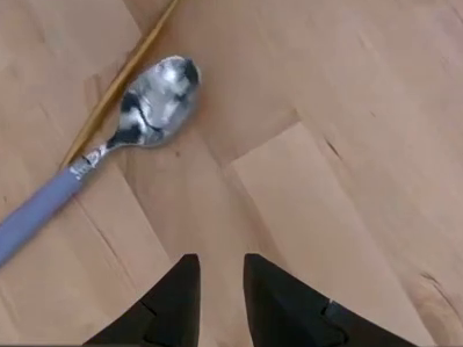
If the gripper was sweeping leftward in the camera view to line up with the grey-lilac handle and stopped now, which describes its error, overshot or stopped short?
a) stopped short
b) overshot
a

If the grey-lilac handle were shoved to the left across the picture, would it head toward the edge or the middle?
a) the edge
b) the middle
a

